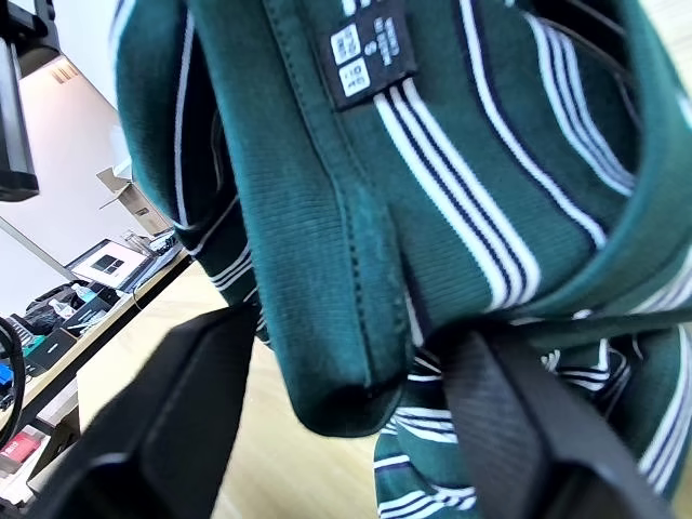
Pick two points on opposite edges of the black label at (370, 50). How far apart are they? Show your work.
Real size ≈ 2.0 cm
Edge pixels: (324, 66), (409, 37)
Size in pixels = √((409 - 324)² + (66 - 37)²) = 90 px
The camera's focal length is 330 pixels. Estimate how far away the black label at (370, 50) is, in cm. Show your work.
Depth = focal length · real size / size in pixels = 330 · 2.0 / 90 = 7.3 cm
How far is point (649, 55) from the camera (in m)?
0.062
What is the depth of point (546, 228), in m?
0.071
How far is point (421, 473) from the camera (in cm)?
11.8
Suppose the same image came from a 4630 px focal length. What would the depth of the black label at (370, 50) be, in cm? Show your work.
Depth = focal length · real size / size in pixels = 4630 · 2.0 / 90 = 102.9 cm
